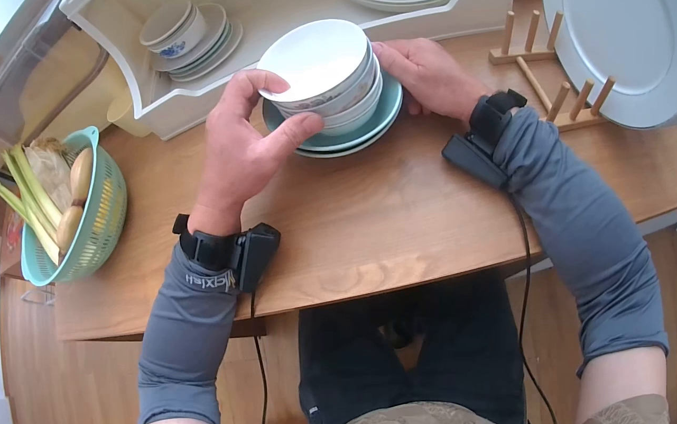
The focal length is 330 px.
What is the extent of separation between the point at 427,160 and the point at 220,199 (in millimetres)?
220

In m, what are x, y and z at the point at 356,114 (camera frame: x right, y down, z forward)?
(0.018, -0.092, 0.297)

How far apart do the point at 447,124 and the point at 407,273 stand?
17.8cm

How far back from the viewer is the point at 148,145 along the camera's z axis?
0.485 meters

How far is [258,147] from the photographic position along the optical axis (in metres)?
0.266

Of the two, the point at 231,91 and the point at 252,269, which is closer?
the point at 231,91

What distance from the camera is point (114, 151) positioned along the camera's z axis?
1.681 feet

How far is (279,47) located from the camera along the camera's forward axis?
294 mm

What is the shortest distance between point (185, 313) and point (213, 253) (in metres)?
0.072

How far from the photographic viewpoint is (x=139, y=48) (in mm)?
459

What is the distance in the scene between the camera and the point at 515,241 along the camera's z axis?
0.300 m

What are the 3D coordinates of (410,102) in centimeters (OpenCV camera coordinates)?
(8.4, -12.5, 34.9)

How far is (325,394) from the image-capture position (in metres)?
0.498

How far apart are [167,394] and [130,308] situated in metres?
0.181

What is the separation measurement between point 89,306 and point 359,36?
55.7cm

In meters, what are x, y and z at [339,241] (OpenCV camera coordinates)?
(0.001, 0.031, 0.344)

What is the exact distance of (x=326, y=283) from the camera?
33.1 centimetres

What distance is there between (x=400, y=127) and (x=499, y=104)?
0.433 feet

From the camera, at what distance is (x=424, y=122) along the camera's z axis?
364mm
